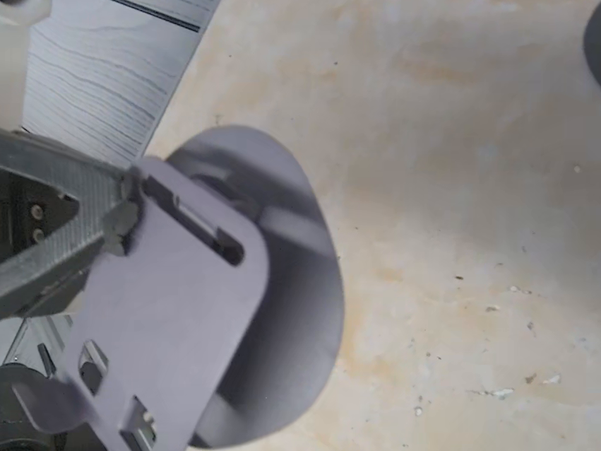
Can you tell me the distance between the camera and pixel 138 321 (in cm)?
11.8

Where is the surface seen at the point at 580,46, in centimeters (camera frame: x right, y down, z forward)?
(14.0, -8.5, 31.9)

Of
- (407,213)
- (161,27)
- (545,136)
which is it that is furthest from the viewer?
(161,27)

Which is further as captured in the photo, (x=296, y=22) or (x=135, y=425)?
(x=296, y=22)

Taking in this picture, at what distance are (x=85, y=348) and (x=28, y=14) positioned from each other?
0.113m

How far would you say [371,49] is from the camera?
0.405 meters

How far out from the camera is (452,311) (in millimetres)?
298

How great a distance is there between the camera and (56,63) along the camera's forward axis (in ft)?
1.744

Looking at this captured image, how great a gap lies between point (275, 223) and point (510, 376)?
0.669ft

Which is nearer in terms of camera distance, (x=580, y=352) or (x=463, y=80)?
(x=580, y=352)

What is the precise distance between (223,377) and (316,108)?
329mm

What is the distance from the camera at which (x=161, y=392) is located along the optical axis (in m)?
0.112

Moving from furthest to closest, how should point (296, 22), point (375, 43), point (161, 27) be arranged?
point (161, 27), point (296, 22), point (375, 43)

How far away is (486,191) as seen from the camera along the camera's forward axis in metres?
0.315

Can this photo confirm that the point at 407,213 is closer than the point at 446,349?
No

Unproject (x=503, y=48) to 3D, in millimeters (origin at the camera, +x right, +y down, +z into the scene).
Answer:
(112, -94, 344)

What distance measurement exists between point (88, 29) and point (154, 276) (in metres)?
0.527

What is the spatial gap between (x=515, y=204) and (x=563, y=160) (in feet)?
0.093

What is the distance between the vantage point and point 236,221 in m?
0.108

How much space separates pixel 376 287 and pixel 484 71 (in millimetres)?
137

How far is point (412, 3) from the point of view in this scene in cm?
39.9

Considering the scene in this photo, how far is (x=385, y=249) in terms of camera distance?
0.334 m

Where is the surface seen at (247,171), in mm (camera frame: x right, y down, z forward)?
(-14, -12, 121)
